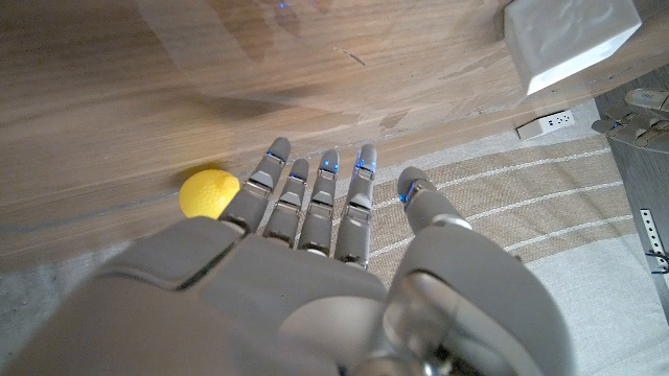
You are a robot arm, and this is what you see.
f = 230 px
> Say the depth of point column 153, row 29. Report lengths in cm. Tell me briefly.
It's roughly 10.8 cm from the lens.
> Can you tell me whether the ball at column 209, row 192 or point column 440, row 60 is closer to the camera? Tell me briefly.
It looks like point column 440, row 60 is nearer.
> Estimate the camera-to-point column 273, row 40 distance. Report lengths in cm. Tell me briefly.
13.4 cm or so.
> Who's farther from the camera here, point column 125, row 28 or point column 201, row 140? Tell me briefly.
Point column 201, row 140 lies farther out.
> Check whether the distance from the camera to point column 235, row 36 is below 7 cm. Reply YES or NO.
NO.
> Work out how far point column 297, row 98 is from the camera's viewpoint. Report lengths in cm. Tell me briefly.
Close to 19.9 cm.
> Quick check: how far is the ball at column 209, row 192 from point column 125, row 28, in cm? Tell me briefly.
Best guess: 17.6 cm.
